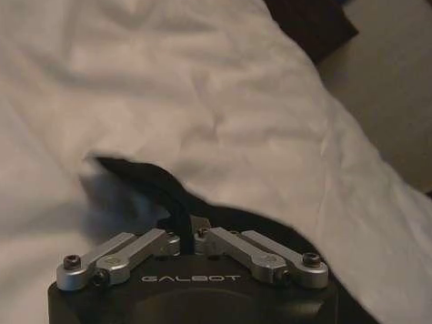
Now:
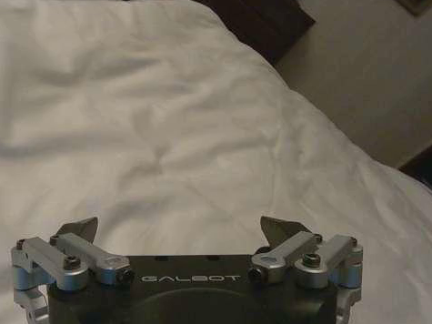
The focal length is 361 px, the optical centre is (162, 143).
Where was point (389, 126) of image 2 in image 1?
[414, 153]
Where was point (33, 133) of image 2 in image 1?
[94, 64]
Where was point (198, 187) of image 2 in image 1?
[254, 166]
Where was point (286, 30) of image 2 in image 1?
[327, 37]
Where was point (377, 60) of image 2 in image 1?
[415, 83]
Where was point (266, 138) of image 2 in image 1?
[314, 134]
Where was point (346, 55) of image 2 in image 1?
[382, 72]
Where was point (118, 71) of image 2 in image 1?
[178, 28]
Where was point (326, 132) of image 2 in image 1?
[364, 143]
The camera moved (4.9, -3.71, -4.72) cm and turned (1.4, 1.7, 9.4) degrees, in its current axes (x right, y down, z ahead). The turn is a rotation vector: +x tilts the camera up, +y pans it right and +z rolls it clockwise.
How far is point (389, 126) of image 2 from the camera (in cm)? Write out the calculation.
In image 1: (414, 153)
Lens distortion: small
With the camera's turn undone = (414, 153) rotated by (-1.4, -1.7, -9.4) degrees = (397, 122)
Parallax in x = 397 − 389 = 8 px, too small to triangulate
Estimated depth ≈ 320.3 cm
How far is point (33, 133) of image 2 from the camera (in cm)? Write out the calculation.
In image 1: (94, 64)
Lens distortion: small
With the camera's turn undone = (94, 64) rotated by (-1.4, -1.7, -9.4) degrees = (72, 86)
Parallax in y = 86 − 133 = -47 px
Pixels from centre = 86 − 143 = -57 px
Depth = (focal length × move down − pixels from centre × move ahead) ÷ parallax = (361 × (-3.71) − (-57) × (-4.72)) ÷ (-47) = (-1339.31 − 269.04) ÷ (-47) = -1608.35 ÷ (-47) = 34.2 cm
